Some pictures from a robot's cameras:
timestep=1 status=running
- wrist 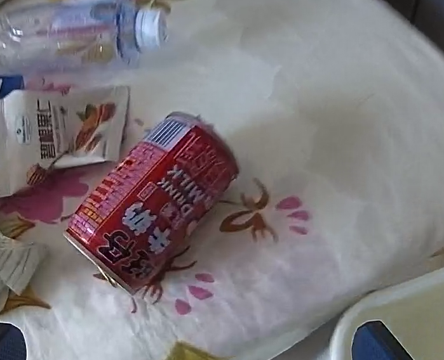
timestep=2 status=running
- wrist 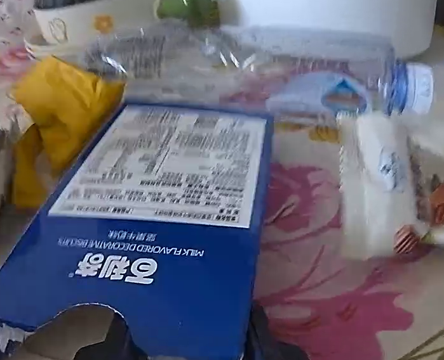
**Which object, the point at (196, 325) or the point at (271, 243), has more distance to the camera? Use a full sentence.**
Of the point at (196, 325) and the point at (271, 243), the more distant from the viewpoint is the point at (271, 243).

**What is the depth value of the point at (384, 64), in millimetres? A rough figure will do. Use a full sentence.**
Looking through the camera, the point at (384, 64) is about 207 millimeters away.

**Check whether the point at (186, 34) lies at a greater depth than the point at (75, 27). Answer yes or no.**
no

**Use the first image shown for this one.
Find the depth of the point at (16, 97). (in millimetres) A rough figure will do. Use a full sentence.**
The depth of the point at (16, 97) is 226 millimeters.

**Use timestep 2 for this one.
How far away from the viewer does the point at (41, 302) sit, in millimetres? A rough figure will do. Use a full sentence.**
The distance between the lens and the point at (41, 302) is 109 millimeters.

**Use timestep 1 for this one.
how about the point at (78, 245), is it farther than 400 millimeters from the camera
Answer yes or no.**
no

